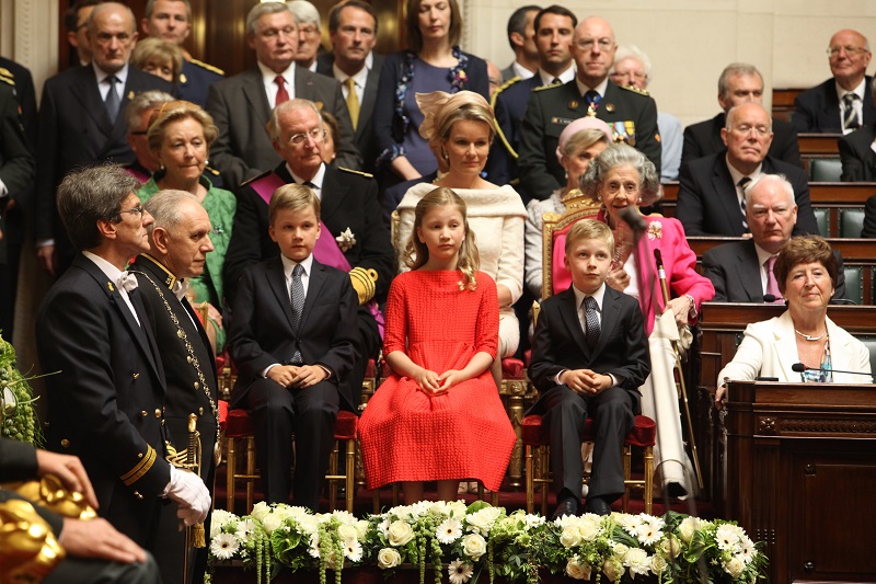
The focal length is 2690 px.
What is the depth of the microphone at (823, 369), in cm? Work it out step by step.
Opposite edges: (791, 368), (870, 372)
Real size parallel to the image plane ≈ 30.0 cm
Size in pixels = √((870 - 791)² + (372 - 368)²) = 79 px
Depth = focal length · real size / size in pixels = 2690 · 30.0 / 79 = 1021.5 cm
